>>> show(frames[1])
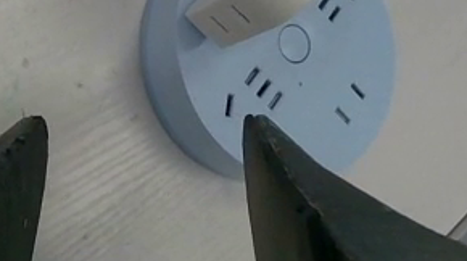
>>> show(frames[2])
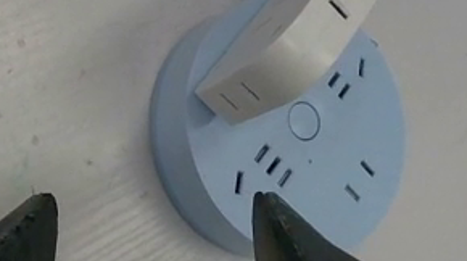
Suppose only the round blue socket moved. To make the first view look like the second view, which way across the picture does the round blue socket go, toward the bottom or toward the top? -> toward the bottom
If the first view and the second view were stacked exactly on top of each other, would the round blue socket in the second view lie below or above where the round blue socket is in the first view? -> below
